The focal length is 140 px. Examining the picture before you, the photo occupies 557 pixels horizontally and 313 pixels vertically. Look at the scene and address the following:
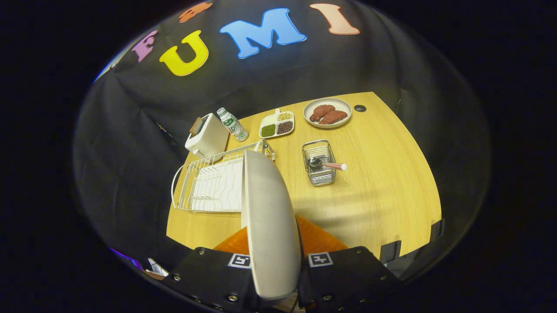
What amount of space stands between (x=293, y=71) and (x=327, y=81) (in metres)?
0.191

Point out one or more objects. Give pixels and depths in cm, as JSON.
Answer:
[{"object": "basket", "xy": [320, 163], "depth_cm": 40.0}, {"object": "toaster", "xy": [208, 135], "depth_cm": 53.5}, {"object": "divided tray", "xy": [277, 124], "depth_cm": 60.7}, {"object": "plate", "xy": [269, 221], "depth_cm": 7.8}, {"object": "rack", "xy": [209, 184], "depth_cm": 53.6}, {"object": "table", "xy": [383, 195], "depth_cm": 30.0}]

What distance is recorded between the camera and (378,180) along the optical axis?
0.329 m

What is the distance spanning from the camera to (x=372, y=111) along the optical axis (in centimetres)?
47.1

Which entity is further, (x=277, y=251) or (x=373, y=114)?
(x=373, y=114)

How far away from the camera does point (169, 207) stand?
76.2 centimetres

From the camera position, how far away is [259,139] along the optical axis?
0.607 m

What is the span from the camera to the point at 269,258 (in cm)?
6.1

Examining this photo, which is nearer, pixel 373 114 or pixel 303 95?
pixel 373 114

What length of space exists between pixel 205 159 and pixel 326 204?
0.527 m

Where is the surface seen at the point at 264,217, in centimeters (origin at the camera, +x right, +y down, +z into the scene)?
(-1.1, 3.8, 7.9)

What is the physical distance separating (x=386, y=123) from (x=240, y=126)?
23.73 inches

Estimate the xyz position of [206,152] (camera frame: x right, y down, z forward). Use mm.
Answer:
(-324, -46, 550)

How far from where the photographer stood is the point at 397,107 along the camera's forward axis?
0.658 m

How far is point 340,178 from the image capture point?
385 millimetres

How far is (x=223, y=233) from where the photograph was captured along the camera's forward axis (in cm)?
39.6

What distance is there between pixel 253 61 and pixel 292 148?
528mm

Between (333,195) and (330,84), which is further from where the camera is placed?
(330,84)
